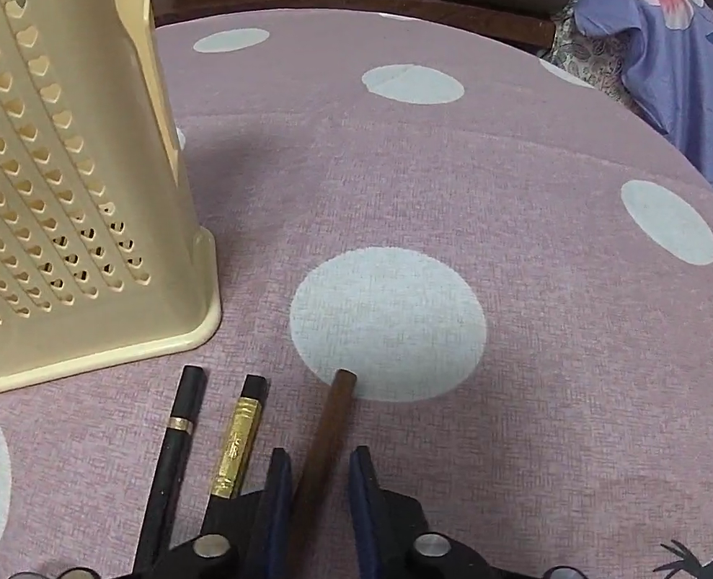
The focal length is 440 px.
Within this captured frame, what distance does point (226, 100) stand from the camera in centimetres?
26.7

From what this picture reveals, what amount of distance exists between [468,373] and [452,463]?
0.106 ft

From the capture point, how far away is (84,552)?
0.326ft

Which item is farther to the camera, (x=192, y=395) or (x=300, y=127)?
(x=300, y=127)

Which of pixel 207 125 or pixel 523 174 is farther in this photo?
pixel 207 125

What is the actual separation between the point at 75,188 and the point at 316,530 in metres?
0.11

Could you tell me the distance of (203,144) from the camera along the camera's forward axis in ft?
0.76

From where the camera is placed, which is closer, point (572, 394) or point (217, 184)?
point (572, 394)

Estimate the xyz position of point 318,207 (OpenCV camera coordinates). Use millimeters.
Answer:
(-17, -37, 195)

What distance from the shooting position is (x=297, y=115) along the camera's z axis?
0.818 feet

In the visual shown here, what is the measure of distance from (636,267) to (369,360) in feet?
0.45

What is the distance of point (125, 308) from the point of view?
12.7cm

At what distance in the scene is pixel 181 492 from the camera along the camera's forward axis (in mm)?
115

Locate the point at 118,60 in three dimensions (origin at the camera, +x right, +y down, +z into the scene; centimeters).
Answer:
(-4.7, -4.9, 7.3)

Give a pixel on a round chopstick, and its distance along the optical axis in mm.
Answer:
(329, 425), 129 mm

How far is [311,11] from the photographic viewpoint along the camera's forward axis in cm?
40.5

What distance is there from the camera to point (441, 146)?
23.1cm

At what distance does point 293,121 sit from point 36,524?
23.5cm
